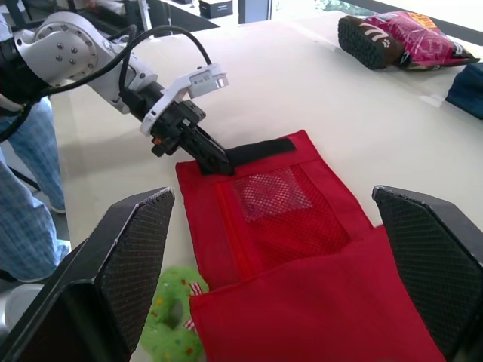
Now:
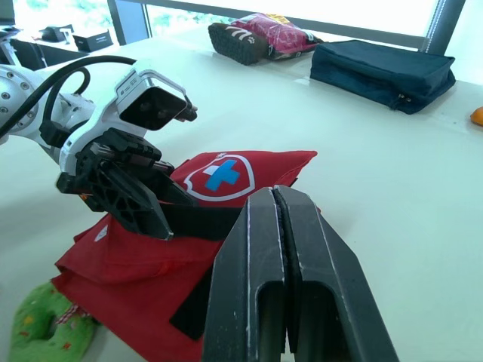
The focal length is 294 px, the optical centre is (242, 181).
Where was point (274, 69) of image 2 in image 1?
[401, 80]
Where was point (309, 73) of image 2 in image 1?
[444, 94]
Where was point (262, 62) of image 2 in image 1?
[390, 70]
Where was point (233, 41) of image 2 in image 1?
[364, 41]
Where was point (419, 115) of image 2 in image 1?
out of view
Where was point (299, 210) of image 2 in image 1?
on the gripper
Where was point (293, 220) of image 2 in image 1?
on the gripper
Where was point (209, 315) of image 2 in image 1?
on the gripper
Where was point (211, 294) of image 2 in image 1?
on the gripper
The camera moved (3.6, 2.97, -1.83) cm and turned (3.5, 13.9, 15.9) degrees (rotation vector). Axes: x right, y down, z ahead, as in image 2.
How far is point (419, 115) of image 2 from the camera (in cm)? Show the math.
Same point in image 1: out of view, so can't triangulate
Estimated depth ≈ 48.8 cm
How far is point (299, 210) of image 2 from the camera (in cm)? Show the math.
Same point in image 1: it moves with the camera, so can't triangulate
Estimated depth ≈ 7.5 cm
